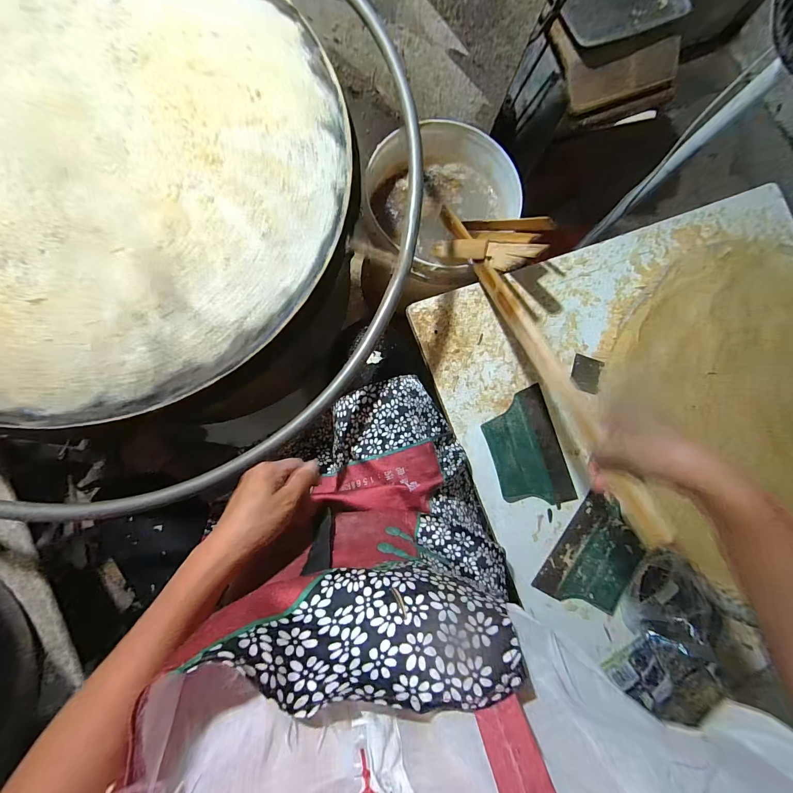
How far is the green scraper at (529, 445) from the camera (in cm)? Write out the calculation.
Edges: (520, 391), (559, 507)
True size ≈ 20.1 cm
Size in pixels = √((559 - 520)² + (507 - 391)²) = 122 px
Focal length ≈ 370 px
Distance = focal length × true size / size in pixels = 370 × 20.1 / 122 = 61.0 cm
